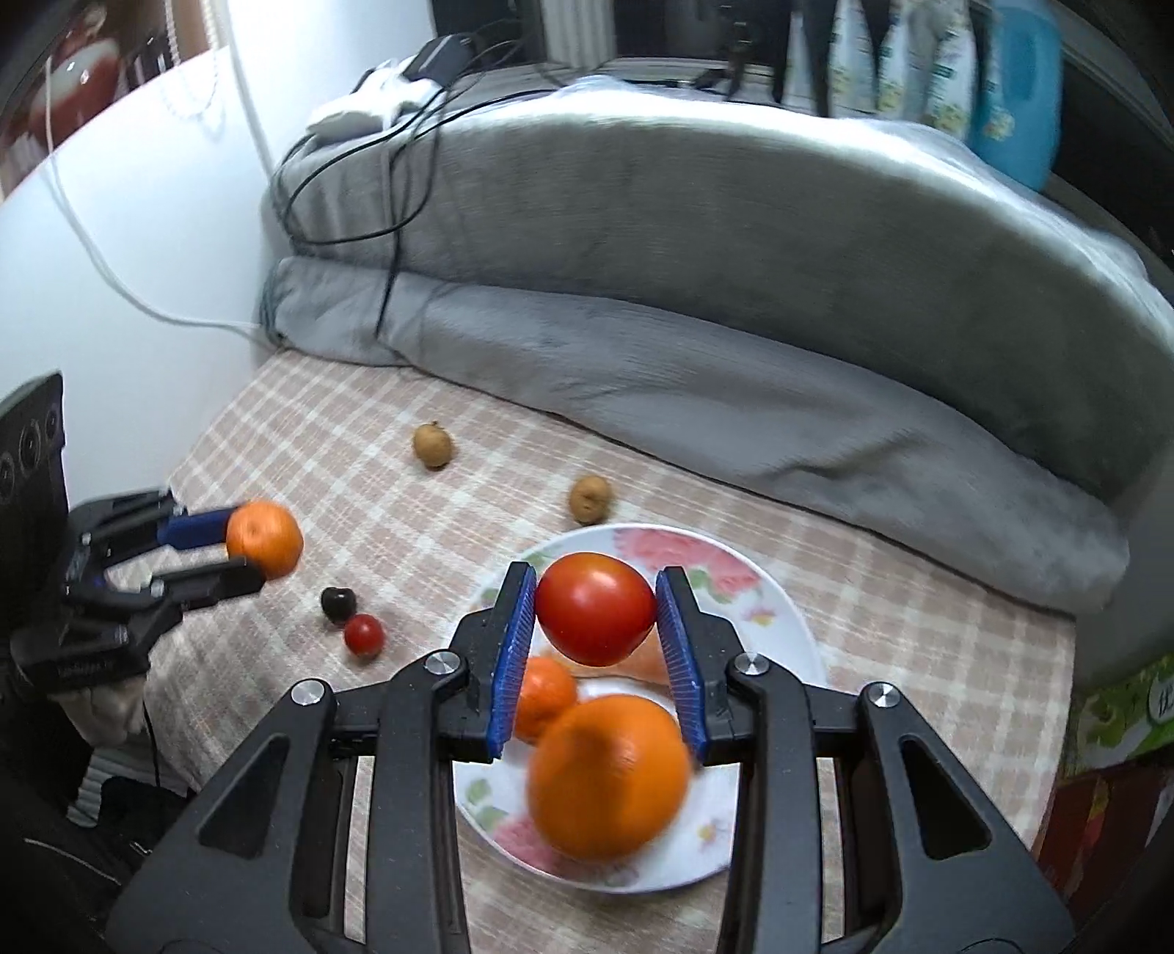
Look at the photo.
Does the red tomato at column 593, row 604 fall short of being as close to the camera as the brown fruit at column 430, row 442? No.
Of the statements the brown fruit at column 430, row 442 is nearer or the red tomato at column 593, row 604 is nearer, regarding closeness to the lens, which one holds? The red tomato is nearer.
